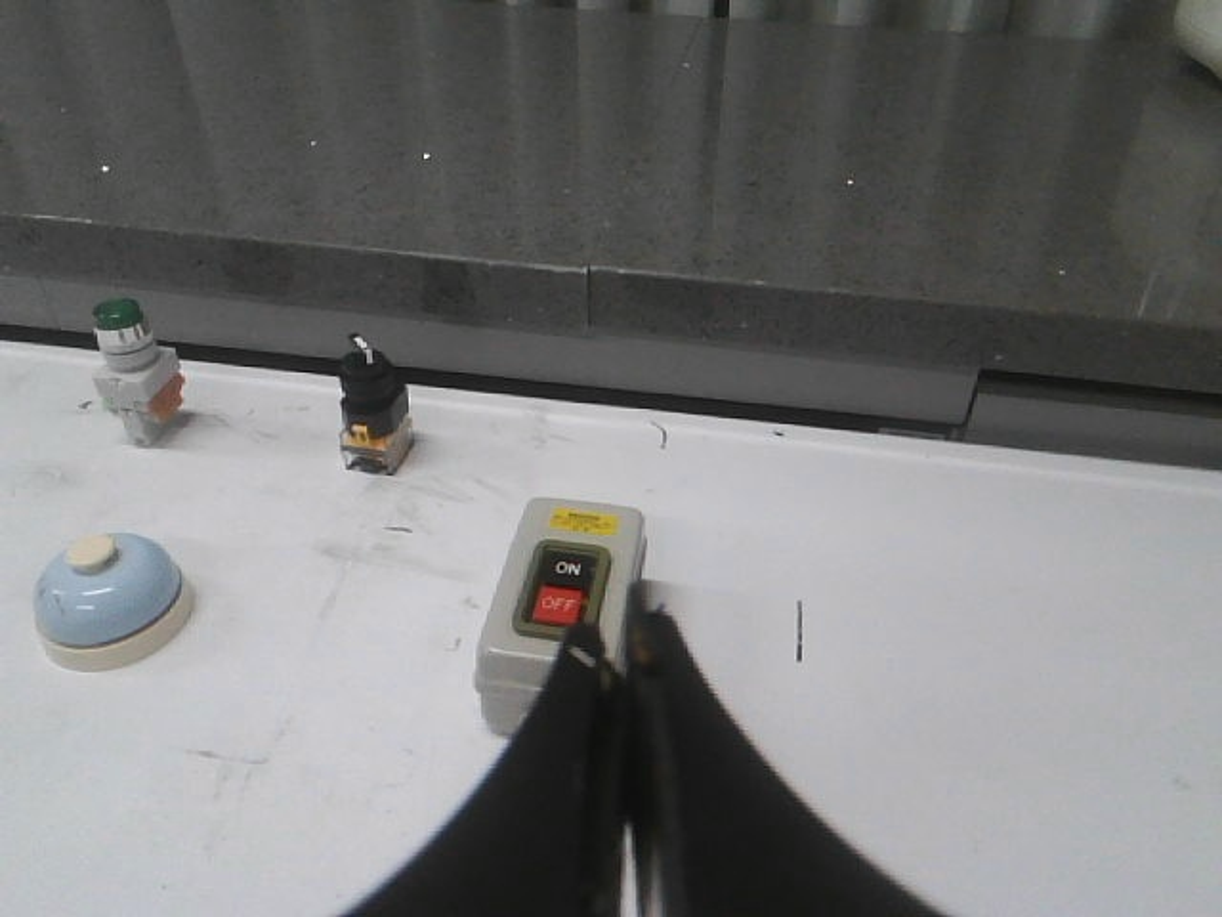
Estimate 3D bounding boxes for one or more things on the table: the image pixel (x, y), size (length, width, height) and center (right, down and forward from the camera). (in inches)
- light blue round button: [105, 589]; [2.2, 1.4, 1.7]; [-8.5, 2.5, 16.3] in

